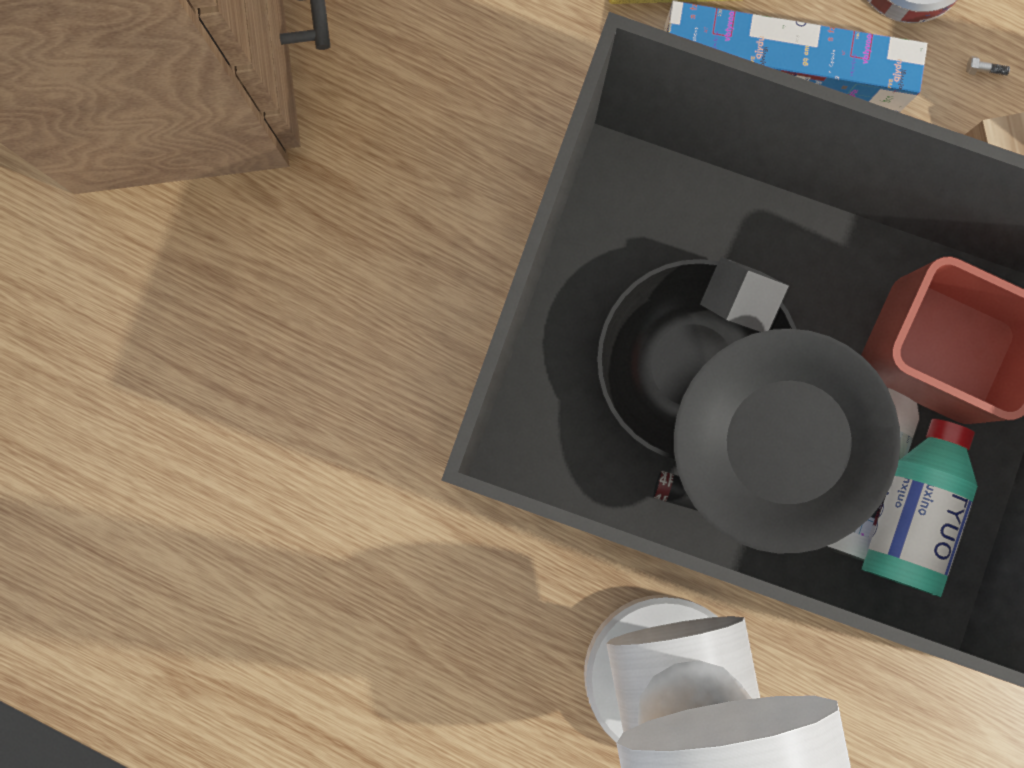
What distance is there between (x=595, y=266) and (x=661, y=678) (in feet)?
1.161

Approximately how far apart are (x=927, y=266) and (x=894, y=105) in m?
0.180

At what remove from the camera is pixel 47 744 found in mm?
1661

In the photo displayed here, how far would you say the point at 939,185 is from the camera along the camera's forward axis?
91.4cm

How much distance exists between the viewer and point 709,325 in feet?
3.399

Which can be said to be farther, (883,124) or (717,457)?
(717,457)

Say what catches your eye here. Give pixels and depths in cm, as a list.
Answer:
- bottle (925,511): 93.9 cm
- bolt (985,67): 104.9 cm

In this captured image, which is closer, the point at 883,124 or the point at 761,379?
the point at 883,124

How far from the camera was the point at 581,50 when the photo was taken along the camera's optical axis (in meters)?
1.060

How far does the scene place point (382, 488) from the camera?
1033mm

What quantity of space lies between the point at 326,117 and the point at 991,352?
1.710 feet

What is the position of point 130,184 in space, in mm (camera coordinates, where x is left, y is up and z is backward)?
(287, 150, -1042)

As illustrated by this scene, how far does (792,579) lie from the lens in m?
1.025

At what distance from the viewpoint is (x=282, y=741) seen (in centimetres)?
101.8

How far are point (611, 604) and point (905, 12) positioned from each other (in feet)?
1.623

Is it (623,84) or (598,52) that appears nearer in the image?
(598,52)

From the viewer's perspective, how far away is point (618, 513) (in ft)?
3.375

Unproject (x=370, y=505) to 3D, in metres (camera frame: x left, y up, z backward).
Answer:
(0.105, -0.091, -1.032)
